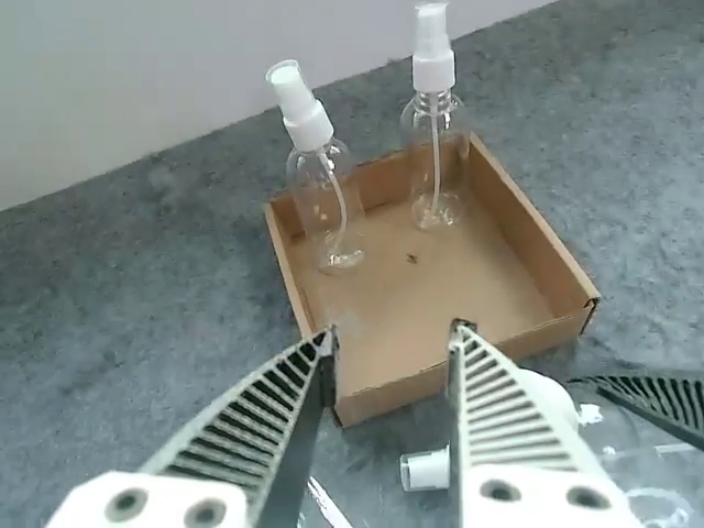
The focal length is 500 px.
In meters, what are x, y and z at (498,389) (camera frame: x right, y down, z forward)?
(0.030, 0.025, 0.100)

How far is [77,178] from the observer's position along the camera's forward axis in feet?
1.464

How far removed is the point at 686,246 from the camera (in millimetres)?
292

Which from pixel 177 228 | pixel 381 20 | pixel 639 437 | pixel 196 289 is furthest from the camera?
pixel 381 20

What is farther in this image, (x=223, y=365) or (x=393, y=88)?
(x=393, y=88)

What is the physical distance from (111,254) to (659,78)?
426 mm

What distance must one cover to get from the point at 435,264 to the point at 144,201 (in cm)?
23.4

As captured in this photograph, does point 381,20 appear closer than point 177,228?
No

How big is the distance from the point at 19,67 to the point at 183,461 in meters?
0.403

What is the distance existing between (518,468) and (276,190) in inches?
12.53

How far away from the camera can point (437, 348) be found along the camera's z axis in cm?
28.3

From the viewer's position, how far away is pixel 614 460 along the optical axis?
0.238 m

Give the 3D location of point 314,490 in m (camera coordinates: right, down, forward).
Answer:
(-0.019, 0.115, 0.254)

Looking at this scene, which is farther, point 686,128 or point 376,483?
point 686,128

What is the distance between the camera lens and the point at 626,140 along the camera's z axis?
34.4cm

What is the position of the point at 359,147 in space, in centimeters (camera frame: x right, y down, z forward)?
(0.6, -8.9, 38.3)

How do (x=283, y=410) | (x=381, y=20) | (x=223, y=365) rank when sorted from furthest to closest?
(x=381, y=20), (x=223, y=365), (x=283, y=410)

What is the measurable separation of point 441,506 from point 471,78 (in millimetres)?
319

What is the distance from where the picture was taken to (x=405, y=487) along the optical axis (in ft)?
0.807

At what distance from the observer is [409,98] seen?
1.329ft

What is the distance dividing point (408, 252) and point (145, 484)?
25.9cm

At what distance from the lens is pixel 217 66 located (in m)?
0.429

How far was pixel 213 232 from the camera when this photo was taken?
0.361m
